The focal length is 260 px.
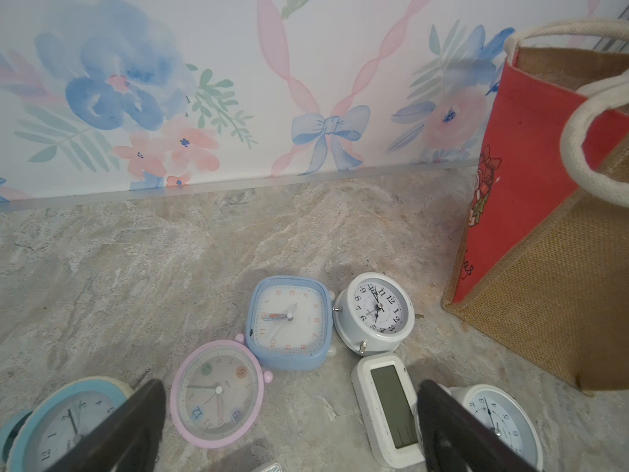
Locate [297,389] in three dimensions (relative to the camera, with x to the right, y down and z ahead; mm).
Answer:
(-20, 152, 277)

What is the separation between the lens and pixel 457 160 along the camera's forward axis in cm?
64.3

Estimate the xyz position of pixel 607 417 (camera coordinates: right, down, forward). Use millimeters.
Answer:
(339, 198, 330)

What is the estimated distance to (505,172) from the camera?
288 millimetres

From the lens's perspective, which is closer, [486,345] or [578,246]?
[578,246]

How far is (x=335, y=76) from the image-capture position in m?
0.404

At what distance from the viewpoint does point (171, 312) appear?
29.6cm

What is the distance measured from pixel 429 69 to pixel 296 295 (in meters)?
0.408

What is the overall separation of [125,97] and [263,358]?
344 millimetres

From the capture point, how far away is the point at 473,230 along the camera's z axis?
330 mm

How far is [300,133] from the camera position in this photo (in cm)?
45.0

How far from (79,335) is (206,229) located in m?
0.180

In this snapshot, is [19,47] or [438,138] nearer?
[19,47]

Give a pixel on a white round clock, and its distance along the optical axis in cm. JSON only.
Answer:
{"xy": [374, 313], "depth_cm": 30.9}

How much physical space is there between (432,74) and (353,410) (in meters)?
0.484

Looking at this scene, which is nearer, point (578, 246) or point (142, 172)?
point (578, 246)

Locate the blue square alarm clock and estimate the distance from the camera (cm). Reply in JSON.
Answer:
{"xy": [290, 323], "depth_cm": 28.0}

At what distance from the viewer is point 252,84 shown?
36.8 cm

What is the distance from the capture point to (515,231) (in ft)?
0.911

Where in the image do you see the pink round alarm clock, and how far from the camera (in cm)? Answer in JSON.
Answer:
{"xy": [217, 394], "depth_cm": 23.9}
